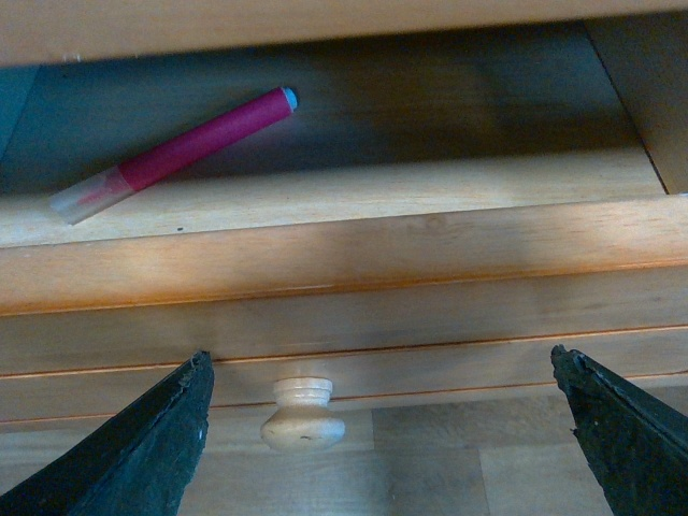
**which one is more distant the point at (373, 348) or the drawer located at (344, 259)**
the point at (373, 348)

**Work out how far the round pale knob located at (303, 413) is from the camera's viewpoint. Roughly is fine.**
11cm

**How far back from the lens is the pink marker located at (177, 154)? Roughly is fine.**
20cm

**At what distance from the camera does the point at (607, 242) appear? Roughly is fine.**
8cm

**From the viewpoint of this shot, is the point at (299, 385) under 7cm away? (Y/N)**
N

**Report the depth value at the point at (604, 369). Roughly is fine.**
9cm

**Compute the norm of the vector from the round pale knob located at (303, 413) to the pink marker located at (177, 154). Roughly is fine.**
15cm

